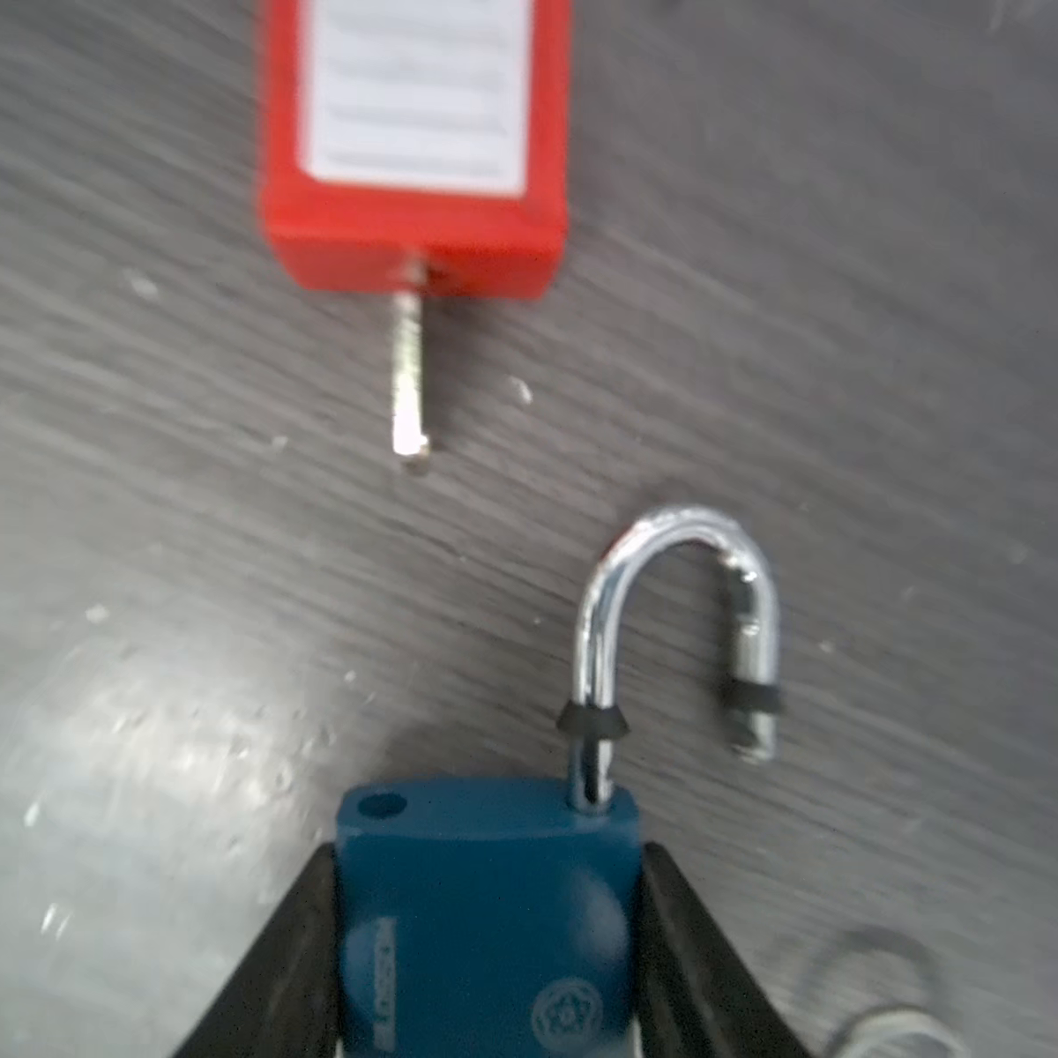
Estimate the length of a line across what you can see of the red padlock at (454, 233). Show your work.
Actual size ≈ 3.8 cm
Endpoints: (262, 232), (567, 234)
Apparent size = sqrt((567 - 262)^2 + (234 - 232)^2) = 305 px
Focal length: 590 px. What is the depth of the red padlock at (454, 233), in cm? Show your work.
Distance from the camera = focal length * actual size / apparent size = 590 * 3.8 / 305 = 7.4 cm
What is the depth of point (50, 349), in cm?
9.2
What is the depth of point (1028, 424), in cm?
10.5
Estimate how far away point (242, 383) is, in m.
0.095
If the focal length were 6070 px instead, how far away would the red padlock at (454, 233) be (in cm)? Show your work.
Distance from the camera = focal length * actual size / apparent size = 6070 * 3.8 / 305 = 75.6 cm
